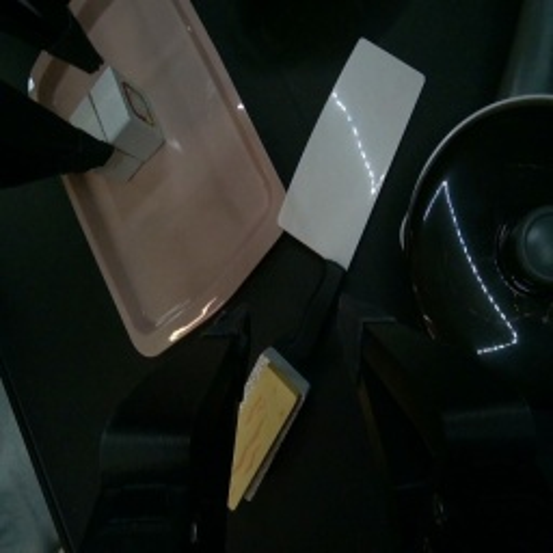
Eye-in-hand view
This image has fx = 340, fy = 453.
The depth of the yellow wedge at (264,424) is 0.225m.
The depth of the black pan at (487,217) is 0.182m.
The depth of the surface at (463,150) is 0.186m.
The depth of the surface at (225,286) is 0.255m.
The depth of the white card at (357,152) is 0.230m.
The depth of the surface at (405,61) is 0.225m.
